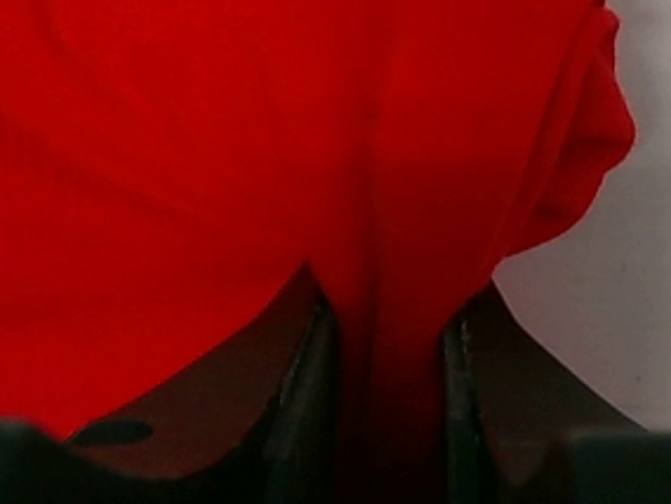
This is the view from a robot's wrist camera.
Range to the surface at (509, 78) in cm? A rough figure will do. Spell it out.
twelve centimetres
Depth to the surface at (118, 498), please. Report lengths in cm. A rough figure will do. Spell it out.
five centimetres
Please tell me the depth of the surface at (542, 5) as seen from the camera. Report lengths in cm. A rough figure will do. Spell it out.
twelve centimetres
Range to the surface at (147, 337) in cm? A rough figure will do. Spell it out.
sixteen centimetres
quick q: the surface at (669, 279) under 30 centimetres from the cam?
yes
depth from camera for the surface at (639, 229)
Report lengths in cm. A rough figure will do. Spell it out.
fifteen centimetres
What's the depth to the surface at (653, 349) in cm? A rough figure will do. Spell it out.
sixteen centimetres
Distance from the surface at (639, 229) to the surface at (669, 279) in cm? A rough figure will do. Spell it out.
one centimetre
